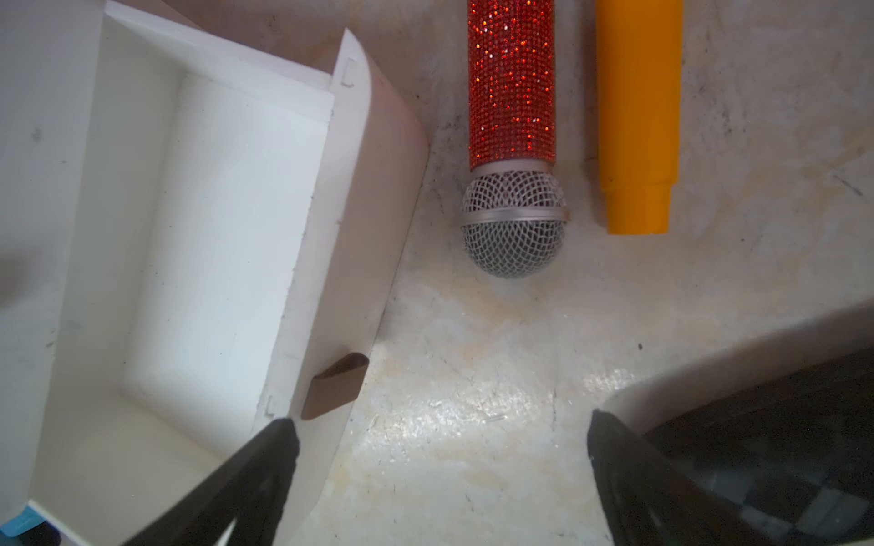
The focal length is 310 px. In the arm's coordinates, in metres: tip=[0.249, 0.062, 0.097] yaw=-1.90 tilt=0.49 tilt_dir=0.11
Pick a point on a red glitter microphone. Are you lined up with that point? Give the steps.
Red glitter microphone: at (513, 94)
Going straight down, the gripper lands at: (475, 356)
Offset right in the picture ~ 0.020 m
Offset up in the picture ~ 0.120 m
Picture right, in the arm's axes = (cos(yaw), sin(yaw)) = (cos(-1.90), sin(-1.90)) = (-0.323, -0.946)
Picture up, in the arm's axes = (-sin(yaw), cos(yaw)) = (0.946, -0.323)
Move = offset right * picture right + offset up * picture up = 0.020 * (-0.323, -0.946) + 0.120 * (0.946, -0.323) = (0.107, -0.058) m
Target = tip + move = (0.249, 0.062) + (0.107, -0.058) = (0.356, 0.004) m
Length of the move = sqrt(0.107**2 + (-0.058)**2) = 0.122 m
Lined up (within 0.02 m)? 0.122 >= 0.02, so no
